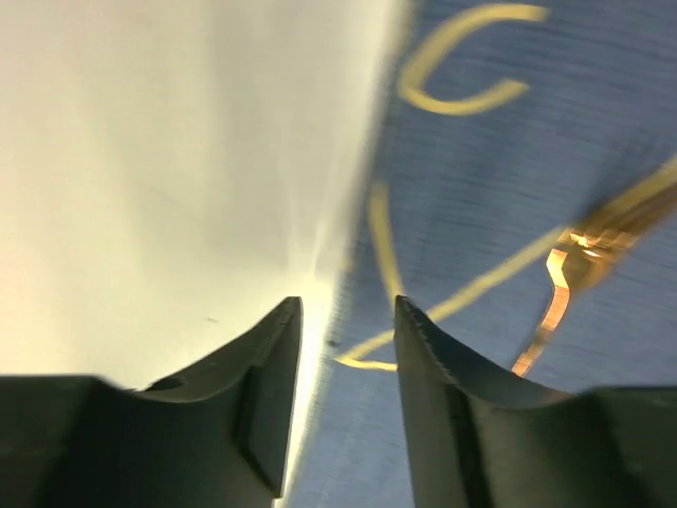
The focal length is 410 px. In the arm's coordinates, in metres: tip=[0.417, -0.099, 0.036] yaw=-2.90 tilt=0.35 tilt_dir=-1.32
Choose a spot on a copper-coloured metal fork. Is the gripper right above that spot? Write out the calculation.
Copper-coloured metal fork: pixel (590, 248)
Going straight down, the gripper lands at: (347, 285)
Offset right in the picture ≈ 0.088 m
Offset up in the picture ≈ 0.018 m
Picture right, in the arm's axes = (cos(yaw), sin(yaw)) = (cos(-2.90), sin(-2.90)) = (-0.971, -0.239)
Picture up, in the arm's axes = (-sin(yaw), cos(yaw)) = (0.239, -0.971)
Move = offset right * picture right + offset up * picture up = 0.088 * (-0.971, -0.239) + 0.018 * (0.239, -0.971) = (-0.081, -0.039) m
New position = tip + move = (0.417, -0.099) + (-0.081, -0.039) = (0.336, -0.138) m
Distance to move = sqrt((-0.081)^2 + (-0.039)^2) = 0.090 m
Lined up (within 0.02 m)? 0.090 >= 0.02, so no
